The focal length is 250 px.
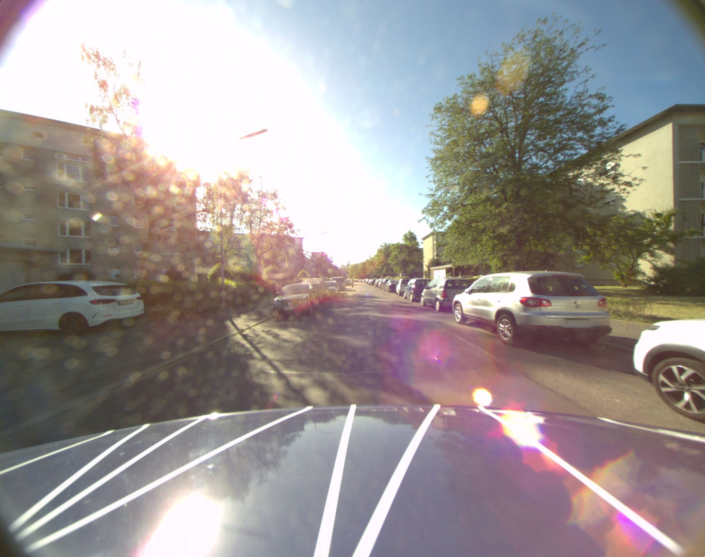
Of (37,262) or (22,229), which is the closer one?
(37,262)

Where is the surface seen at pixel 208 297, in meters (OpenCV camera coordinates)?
(-6.52, 0.74, 11.12)

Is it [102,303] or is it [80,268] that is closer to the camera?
[102,303]

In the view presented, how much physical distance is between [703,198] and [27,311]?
36883 mm

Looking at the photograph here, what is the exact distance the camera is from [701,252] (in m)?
19.5

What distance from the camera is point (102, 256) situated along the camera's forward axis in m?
24.4

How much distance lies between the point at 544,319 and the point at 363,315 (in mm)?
7071

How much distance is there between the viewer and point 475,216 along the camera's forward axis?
21.8 meters

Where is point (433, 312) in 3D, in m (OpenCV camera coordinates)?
(3.72, 1.47, 11.62)

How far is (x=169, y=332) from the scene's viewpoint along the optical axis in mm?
8078

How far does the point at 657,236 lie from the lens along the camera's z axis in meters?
16.8

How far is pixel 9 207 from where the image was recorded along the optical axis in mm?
21434

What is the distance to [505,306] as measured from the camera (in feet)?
17.9

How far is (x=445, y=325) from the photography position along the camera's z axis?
8336 millimetres

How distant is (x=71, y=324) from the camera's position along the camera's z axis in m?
6.92

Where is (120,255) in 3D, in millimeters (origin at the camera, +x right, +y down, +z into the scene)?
(-23673, -2632, 25063)

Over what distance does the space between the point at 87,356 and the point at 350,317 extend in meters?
7.73

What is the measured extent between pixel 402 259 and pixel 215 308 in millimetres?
52347

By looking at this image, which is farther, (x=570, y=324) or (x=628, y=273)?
(x=628, y=273)

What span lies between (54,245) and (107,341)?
26692mm

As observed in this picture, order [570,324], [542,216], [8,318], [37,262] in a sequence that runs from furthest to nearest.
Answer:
[542,216]
[37,262]
[8,318]
[570,324]

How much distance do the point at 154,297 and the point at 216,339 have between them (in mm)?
4576

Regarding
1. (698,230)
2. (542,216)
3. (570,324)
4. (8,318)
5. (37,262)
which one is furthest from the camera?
(698,230)
